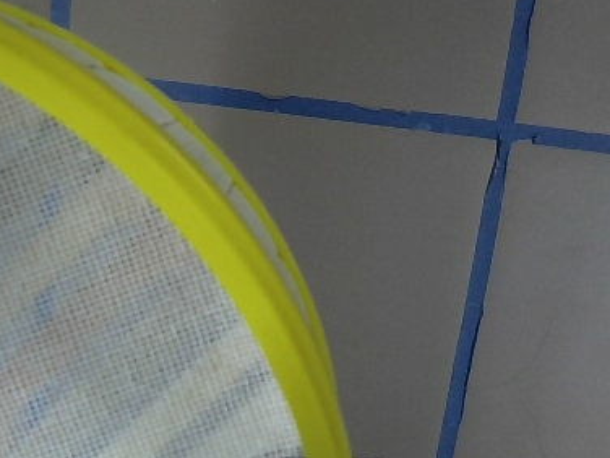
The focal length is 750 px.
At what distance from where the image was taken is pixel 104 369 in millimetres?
187

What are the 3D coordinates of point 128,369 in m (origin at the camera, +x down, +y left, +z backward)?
(0.035, 0.044, -0.185)

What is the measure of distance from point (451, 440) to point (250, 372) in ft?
0.984

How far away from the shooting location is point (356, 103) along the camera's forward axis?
0.396 m

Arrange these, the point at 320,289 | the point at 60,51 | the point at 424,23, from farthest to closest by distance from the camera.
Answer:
the point at 320,289 > the point at 424,23 > the point at 60,51

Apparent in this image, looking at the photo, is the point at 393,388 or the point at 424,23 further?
the point at 393,388

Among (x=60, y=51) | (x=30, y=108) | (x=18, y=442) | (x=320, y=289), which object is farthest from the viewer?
(x=320, y=289)

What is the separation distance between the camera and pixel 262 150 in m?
0.401

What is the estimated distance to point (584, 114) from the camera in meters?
0.400

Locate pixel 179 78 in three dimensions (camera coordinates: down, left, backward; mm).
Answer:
(-79, 66, -392)

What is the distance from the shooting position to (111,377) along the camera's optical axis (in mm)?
187

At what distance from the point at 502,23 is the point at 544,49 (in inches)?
1.03

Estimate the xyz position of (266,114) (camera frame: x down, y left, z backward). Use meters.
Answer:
(-0.061, 0.020, -0.397)

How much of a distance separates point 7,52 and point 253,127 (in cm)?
26.9

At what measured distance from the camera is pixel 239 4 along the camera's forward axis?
1.258 feet

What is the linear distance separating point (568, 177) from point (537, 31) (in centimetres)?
7.9

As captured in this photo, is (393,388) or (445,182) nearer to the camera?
(445,182)

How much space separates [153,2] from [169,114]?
0.834 feet

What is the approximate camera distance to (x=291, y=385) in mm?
141

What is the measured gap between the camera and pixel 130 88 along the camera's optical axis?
0.484 ft

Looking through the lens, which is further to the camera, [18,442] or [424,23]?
[424,23]

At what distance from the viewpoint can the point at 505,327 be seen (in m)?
0.427

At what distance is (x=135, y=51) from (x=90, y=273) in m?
0.237
